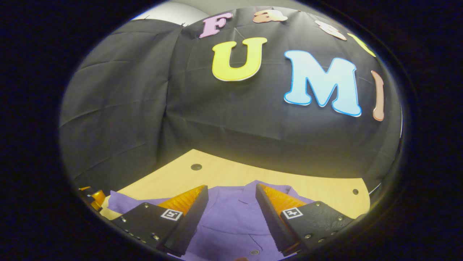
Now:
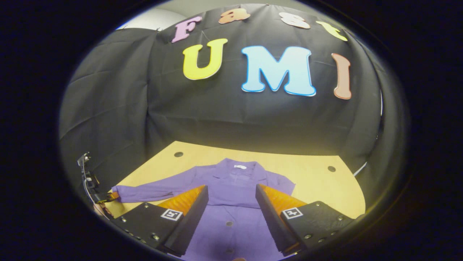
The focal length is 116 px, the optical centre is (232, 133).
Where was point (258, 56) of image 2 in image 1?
[304, 62]
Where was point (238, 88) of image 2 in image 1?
[278, 97]
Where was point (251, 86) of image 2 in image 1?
[296, 97]
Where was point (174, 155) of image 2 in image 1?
[191, 167]
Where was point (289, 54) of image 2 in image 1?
[336, 66]
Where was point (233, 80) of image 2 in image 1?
[272, 88]
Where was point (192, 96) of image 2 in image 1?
[221, 100]
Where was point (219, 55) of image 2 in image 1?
[257, 55]
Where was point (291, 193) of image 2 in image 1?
hidden
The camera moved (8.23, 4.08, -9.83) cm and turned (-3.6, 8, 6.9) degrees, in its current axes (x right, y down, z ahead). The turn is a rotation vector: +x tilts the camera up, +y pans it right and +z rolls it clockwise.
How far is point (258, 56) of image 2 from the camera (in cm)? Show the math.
In image 1: (304, 62)
Lens distortion: too large to triangulate
Depth ≈ 43.8 cm
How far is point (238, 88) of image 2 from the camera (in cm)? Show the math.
In image 1: (278, 97)
Lens distortion: too large to triangulate
Depth ≈ 53.9 cm
